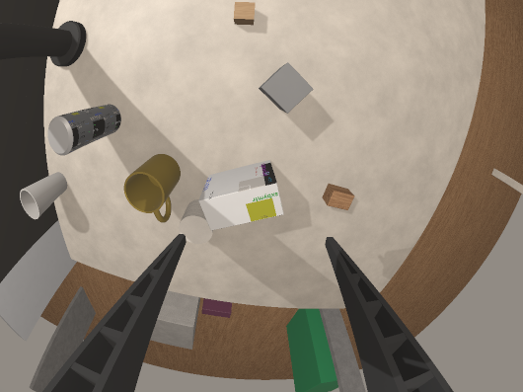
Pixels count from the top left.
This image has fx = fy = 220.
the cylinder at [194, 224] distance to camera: 34.2 centimeters
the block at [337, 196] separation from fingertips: 29.0 centimeters
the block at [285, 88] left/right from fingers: 3.4 centimeters to the right
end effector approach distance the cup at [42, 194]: 16.2 centimeters
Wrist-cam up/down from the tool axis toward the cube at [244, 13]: up
